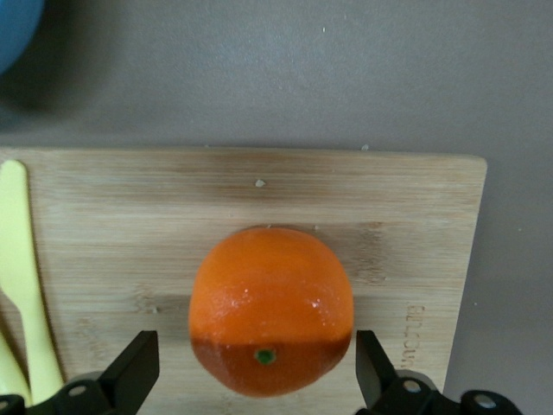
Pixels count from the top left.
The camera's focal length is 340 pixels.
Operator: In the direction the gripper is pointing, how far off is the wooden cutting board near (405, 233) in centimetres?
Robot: About 1.7 cm along the axis.
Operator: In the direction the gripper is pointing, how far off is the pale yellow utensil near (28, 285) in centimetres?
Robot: About 1.4 cm along the axis.
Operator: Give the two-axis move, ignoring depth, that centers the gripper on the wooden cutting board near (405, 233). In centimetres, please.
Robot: Roughly 7.7 cm to the right and 4.9 cm up.
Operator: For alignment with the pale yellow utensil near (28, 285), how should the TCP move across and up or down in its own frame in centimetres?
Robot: Translate 12.4 cm to the left and 2.1 cm up.
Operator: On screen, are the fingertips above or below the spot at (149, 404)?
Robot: In the camera image, the fingertips are above the spot at (149, 404).
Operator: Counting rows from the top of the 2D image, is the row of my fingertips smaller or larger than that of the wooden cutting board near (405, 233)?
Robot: The row number is larger for the fingertips.
